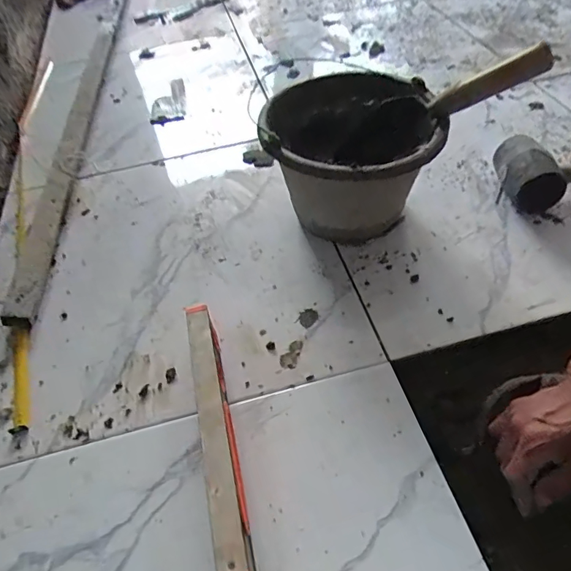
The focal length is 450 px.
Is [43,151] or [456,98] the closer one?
[456,98]

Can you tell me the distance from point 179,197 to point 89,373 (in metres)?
0.337

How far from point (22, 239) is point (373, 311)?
1.753 ft

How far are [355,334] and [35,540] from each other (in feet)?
1.260

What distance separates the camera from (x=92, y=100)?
91.2 cm

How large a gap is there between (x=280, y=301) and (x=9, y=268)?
0.406 meters

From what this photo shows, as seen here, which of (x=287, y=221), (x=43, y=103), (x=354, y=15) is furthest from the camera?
(x=354, y=15)

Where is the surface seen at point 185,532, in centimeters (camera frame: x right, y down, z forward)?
(-9.2, 22.6, 41.3)

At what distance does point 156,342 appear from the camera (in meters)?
0.556

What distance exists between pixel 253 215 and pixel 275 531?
43.9 centimetres

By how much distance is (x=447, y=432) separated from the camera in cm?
49.0

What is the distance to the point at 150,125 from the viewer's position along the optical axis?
0.885m

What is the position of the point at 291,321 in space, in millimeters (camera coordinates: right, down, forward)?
(7, 45, 563)

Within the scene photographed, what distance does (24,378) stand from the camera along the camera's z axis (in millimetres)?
535

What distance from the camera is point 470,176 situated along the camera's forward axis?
0.716m

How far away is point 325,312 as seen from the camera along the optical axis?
567 millimetres

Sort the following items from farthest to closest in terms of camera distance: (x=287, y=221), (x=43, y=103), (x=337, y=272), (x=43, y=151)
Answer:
(x=43, y=103) > (x=43, y=151) > (x=287, y=221) > (x=337, y=272)

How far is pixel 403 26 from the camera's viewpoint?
111.5 centimetres

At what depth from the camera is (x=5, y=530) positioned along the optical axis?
0.428 metres

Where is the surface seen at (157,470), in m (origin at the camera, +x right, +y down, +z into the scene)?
(-0.130, 0.187, 0.457)

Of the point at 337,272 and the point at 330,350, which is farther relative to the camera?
the point at 337,272

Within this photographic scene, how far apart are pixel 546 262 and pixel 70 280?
65.0 cm

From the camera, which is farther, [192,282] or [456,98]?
[192,282]
